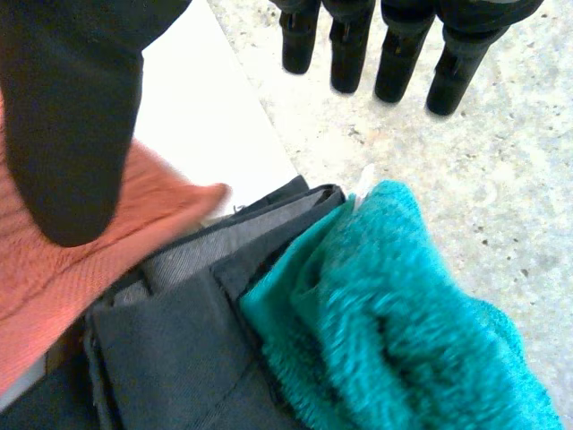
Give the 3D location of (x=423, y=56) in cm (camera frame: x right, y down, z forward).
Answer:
(18.5, -20.6, 46.5)

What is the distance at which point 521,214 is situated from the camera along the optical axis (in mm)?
495

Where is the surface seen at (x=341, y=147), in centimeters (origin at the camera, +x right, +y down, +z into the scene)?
(8.7, -9.7, 52.9)

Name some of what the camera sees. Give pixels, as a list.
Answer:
- teal towel (395,314)

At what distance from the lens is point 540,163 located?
469 millimetres

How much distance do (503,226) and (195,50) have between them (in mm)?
476

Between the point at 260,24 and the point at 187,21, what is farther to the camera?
the point at 260,24

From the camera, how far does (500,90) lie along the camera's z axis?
1.492 ft

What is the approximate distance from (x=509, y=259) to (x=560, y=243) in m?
0.067

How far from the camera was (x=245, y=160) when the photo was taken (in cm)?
39.2

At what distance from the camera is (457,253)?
1.757 feet

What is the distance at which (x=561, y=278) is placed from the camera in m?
0.508

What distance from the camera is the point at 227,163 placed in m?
0.346

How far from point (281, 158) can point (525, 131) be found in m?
0.328

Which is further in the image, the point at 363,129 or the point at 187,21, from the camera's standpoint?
the point at 363,129

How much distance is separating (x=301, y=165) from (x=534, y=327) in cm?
44.1

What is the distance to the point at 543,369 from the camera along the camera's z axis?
0.558m
